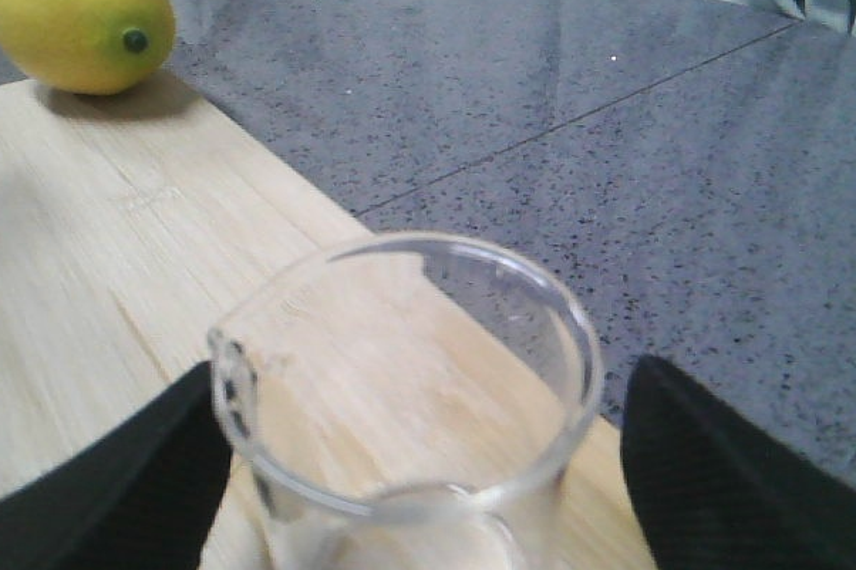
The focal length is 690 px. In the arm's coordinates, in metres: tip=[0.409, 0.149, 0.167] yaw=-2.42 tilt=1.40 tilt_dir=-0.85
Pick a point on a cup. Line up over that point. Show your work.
Cup: at (408, 381)
Going straight down, the gripper lands at: (446, 519)
Offset right in the picture ≈ -0.008 m
Offset up in the picture ≈ 0.036 m
Picture right, in the arm's axes = (cos(yaw), sin(yaw)) = (cos(-2.42), sin(-2.42)) = (-0.751, -0.661)
Picture up, in the arm's axes = (-sin(yaw), cos(yaw)) = (0.661, -0.751)
Move = offset right × picture right + offset up × picture up = -0.008 × (-0.751, -0.661) + 0.036 × (0.661, -0.751) = (0.030, -0.022) m
Goal = tip + move = (0.409, 0.149) + (0.030, -0.022) = (0.439, 0.127) m
Distance to move = √(0.030² + (-0.022)²) = 0.037 m
Lined up before moving (within 0.02 m)? 0.037 ≥ 0.02, so no
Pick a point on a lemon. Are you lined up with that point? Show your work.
Lemon: at (76, 10)
Going straight down, the gripper lands at: (446, 519)
Offset right in the picture ≈ -0.129 m
Offset up in the picture ≈ 0.175 m
Picture right, in the arm's axes = (cos(yaw), sin(yaw)) = (cos(-2.42), sin(-2.42)) = (-0.751, -0.661)
Picture up, in the arm's axes = (-sin(yaw), cos(yaw)) = (0.661, -0.751)
Move = offset right × picture right + offset up × picture up = -0.129 × (-0.751, -0.661) + 0.175 × (0.661, -0.751) = (0.213, -0.046) m
Goal = tip + move = (0.409, 0.149) + (0.213, -0.046) = (0.622, 0.103) m
Distance to move = √(0.213² + (-0.046)²) = 0.218 m
Lined up (within 0.02 m)? 0.218 ≥ 0.02, so no
